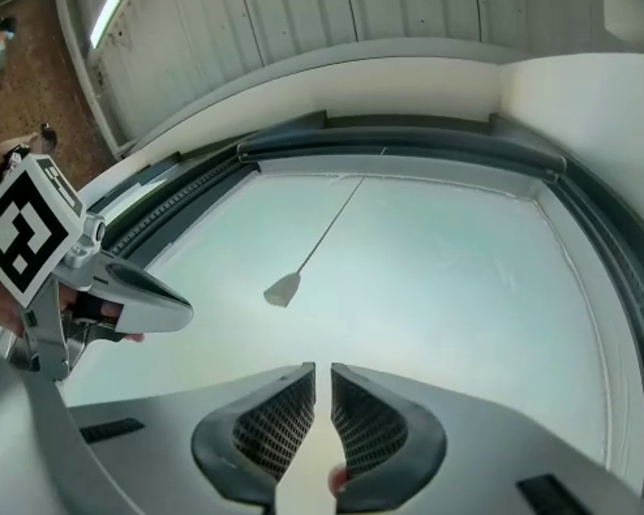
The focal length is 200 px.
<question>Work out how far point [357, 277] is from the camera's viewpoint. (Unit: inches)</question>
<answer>9.7</answer>
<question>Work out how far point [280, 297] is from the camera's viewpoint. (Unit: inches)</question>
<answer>9.4</answer>
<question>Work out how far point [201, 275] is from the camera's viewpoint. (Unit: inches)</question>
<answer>11.6</answer>
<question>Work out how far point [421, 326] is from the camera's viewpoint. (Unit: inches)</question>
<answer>7.2</answer>
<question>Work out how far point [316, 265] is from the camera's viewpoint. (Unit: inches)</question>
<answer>10.7</answer>
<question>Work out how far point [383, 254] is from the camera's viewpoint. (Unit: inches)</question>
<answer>10.5</answer>
